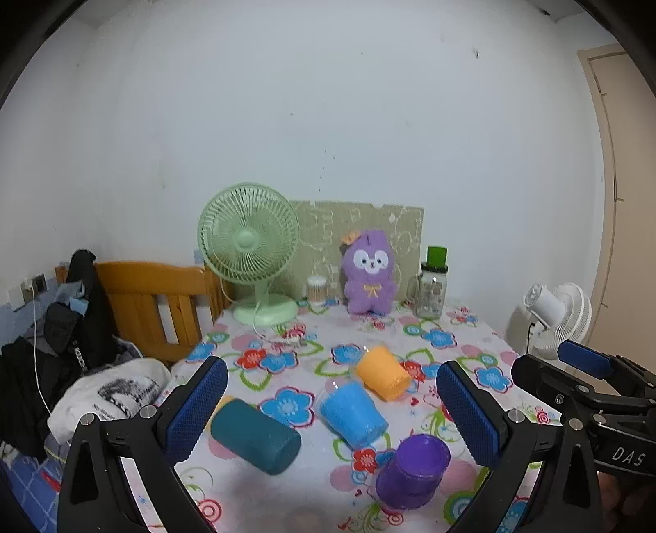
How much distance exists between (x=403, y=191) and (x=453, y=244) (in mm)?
230

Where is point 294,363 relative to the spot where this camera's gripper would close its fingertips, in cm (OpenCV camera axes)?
(-6.5, 11.0, 32.2)

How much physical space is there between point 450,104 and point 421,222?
416 millimetres

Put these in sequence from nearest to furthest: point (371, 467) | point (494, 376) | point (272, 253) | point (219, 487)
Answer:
point (219, 487), point (371, 467), point (494, 376), point (272, 253)

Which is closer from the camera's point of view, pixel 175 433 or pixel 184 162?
pixel 175 433

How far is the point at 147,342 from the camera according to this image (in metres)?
0.755

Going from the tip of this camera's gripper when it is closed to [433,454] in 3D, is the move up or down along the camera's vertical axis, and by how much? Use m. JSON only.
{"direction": "down", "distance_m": 0.121}

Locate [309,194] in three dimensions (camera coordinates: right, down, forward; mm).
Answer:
(-56, -252, 661)

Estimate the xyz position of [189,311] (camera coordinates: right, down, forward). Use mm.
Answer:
(-450, 81, 717)

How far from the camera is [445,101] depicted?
56.8 cm

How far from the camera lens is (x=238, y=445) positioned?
22.8 cm

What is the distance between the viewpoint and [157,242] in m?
0.670

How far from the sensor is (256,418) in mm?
256

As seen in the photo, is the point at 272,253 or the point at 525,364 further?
the point at 272,253

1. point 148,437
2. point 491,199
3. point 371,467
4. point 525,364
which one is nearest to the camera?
point 148,437

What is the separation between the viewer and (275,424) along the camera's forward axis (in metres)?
0.253

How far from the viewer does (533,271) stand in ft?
2.465

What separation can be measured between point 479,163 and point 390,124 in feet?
1.043

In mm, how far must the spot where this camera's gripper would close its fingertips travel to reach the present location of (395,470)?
152

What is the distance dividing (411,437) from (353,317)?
0.445 metres

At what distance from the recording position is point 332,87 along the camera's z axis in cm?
55.5

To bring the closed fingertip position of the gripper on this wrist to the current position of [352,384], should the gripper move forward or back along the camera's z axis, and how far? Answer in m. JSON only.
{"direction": "forward", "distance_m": 0.172}

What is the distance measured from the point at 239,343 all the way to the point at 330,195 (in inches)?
17.66

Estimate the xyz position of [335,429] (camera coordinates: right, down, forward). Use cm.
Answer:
(0.6, 18.0, 28.0)

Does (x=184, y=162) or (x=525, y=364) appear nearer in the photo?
(x=525, y=364)

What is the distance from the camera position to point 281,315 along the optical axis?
24.14 inches

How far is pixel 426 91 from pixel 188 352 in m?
1.163
